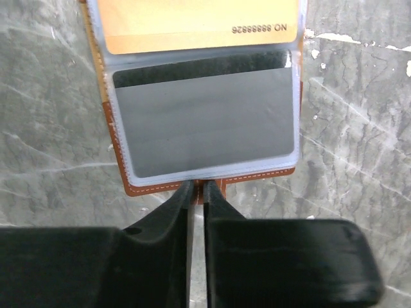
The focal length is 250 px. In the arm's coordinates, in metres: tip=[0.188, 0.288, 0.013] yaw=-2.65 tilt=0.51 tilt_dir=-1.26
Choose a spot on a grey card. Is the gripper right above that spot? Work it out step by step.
Grey card: at (202, 122)
Spot straight below the gripper: (203, 175)
Error right in the image ≈ -0.002 m
Error up in the image ≈ 0.039 m
Image right, in the arm's axes = (cos(yaw), sin(yaw)) = (cos(-2.65), sin(-2.65)) = (-0.882, -0.472)
Image up, in the arm's axes = (-sin(yaw), cos(yaw)) = (0.472, -0.882)
Move = error right · image right + error up · image up = -0.002 · (-0.882, -0.472) + 0.039 · (0.472, -0.882) = (0.020, -0.033) m
New position = tip + move = (0.188, 0.288) + (0.020, -0.033) = (0.208, 0.255) m
Distance to move = √(0.020² + (-0.033)²) = 0.039 m
Lined up (within 0.02 m)? 0.039 ≥ 0.02, so no
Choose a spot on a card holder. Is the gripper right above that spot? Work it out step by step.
Card holder: at (145, 188)
Spot straight below the gripper: (203, 175)
Error right in the image ≈ -0.033 m
Error up in the image ≈ 0.003 m
Image right, in the arm's axes = (cos(yaw), sin(yaw)) = (cos(-2.65), sin(-2.65)) = (-0.882, -0.472)
Image up, in the arm's axes = (-sin(yaw), cos(yaw)) = (0.472, -0.882)
Move = error right · image right + error up · image up = -0.033 · (-0.882, -0.472) + 0.003 · (0.472, -0.882) = (0.031, 0.013) m
New position = tip + move = (0.188, 0.288) + (0.031, 0.013) = (0.219, 0.301) m
Distance to move = √(0.031² + 0.013²) = 0.034 m
Lined up (within 0.02 m)? 0.034 ≥ 0.02, so no
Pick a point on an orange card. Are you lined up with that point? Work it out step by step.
Orange card: at (192, 26)
Spot straight below the gripper: (203, 175)
Error right in the image ≈ -0.006 m
Error up in the image ≈ 0.082 m
Image right, in the arm's axes = (cos(yaw), sin(yaw)) = (cos(-2.65), sin(-2.65)) = (-0.882, -0.472)
Image up, in the arm's axes = (-sin(yaw), cos(yaw)) = (0.472, -0.882)
Move = error right · image right + error up · image up = -0.006 · (-0.882, -0.472) + 0.082 · (0.472, -0.882) = (0.044, -0.069) m
New position = tip + move = (0.188, 0.288) + (0.044, -0.069) = (0.232, 0.219) m
Distance to move = √(0.044² + (-0.069)²) = 0.082 m
Lined up (within 0.02 m)? 0.082 ≥ 0.02, so no
